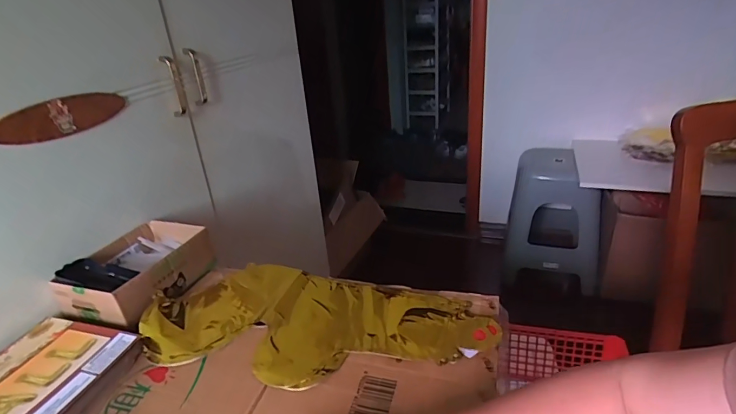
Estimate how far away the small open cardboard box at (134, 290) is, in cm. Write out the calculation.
Edges: (65, 315), (208, 230)
Physical size ≈ 25.0 cm
Apparent size = √((208 - 65)² + (315 - 230)²) = 166 px
Focal length ≈ 420 px
Depth = focal length · physical size / apparent size = 420 · 25.0 / 166 = 63.3 cm
